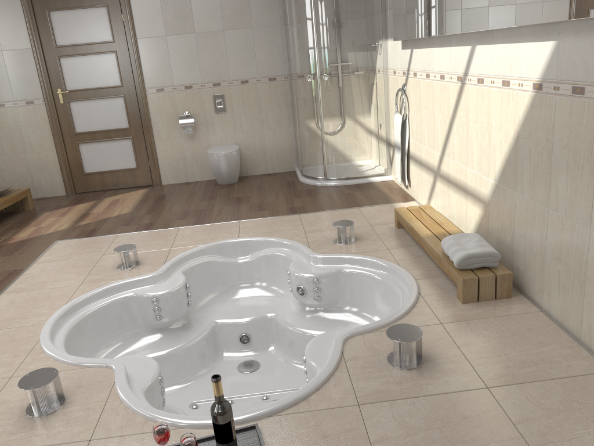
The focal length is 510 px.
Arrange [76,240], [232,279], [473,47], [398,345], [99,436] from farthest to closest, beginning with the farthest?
[76,240]
[232,279]
[473,47]
[398,345]
[99,436]

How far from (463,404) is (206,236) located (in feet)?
8.29

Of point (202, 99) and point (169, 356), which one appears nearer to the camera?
point (169, 356)

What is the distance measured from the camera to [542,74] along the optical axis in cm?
227

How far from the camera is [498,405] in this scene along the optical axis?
73.5 inches

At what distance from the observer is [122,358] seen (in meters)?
2.49

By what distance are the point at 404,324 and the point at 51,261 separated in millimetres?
2742

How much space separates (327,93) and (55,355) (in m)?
3.38

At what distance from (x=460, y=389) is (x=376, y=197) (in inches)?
109

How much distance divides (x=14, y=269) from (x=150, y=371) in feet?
6.24

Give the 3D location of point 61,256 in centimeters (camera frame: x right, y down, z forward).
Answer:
(-175, 25, 383)

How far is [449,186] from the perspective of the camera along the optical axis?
3568 mm

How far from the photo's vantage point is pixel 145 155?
574cm

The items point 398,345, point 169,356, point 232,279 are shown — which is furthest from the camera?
point 232,279

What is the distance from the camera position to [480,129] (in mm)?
2969

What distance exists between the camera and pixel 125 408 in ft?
6.70

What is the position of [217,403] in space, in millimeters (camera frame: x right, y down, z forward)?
(-258, 582, 1663)

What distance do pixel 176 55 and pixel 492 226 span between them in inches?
153

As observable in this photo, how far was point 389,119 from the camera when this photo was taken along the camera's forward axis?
497cm

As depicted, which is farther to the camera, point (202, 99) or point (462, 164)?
point (202, 99)

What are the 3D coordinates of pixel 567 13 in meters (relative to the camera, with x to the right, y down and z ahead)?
(1.00, -0.78, 1.91)

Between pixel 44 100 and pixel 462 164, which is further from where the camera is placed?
pixel 44 100

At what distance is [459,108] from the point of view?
3242 mm
